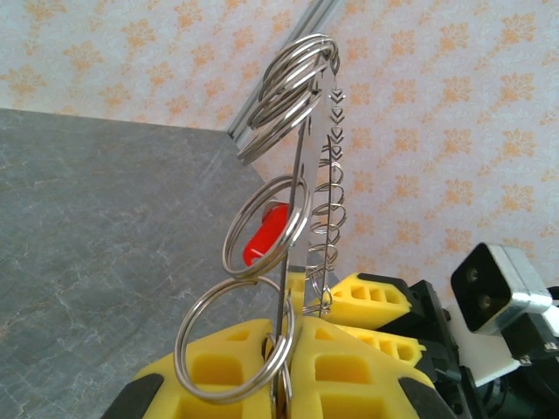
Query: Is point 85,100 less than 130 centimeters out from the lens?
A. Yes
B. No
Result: A.
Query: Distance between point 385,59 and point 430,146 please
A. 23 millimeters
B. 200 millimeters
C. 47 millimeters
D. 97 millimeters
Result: B.
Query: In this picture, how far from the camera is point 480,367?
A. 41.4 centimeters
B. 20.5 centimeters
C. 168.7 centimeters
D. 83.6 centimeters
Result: B.
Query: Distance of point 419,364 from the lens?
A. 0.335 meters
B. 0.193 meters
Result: B.
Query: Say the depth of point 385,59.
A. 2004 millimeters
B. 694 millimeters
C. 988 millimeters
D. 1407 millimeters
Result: B.
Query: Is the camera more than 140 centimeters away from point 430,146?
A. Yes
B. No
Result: B.
